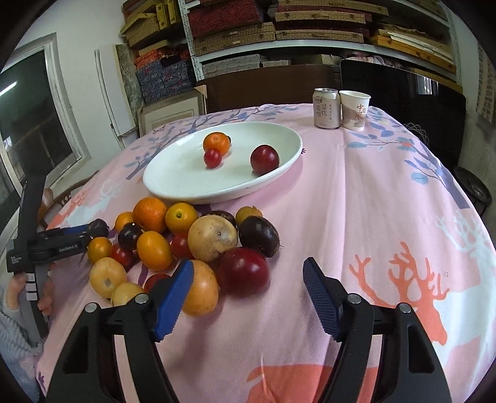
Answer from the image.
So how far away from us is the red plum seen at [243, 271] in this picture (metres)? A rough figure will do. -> About 0.13 m.
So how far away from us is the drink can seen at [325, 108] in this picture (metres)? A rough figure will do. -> About 0.34 m.
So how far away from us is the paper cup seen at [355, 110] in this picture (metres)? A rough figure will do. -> About 0.31 m.
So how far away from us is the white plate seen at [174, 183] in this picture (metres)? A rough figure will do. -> About 0.28 m.
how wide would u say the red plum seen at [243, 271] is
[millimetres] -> I'd say 39 mm.
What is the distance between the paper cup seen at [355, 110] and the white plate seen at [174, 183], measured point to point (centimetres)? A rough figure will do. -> It comes to 38 cm.
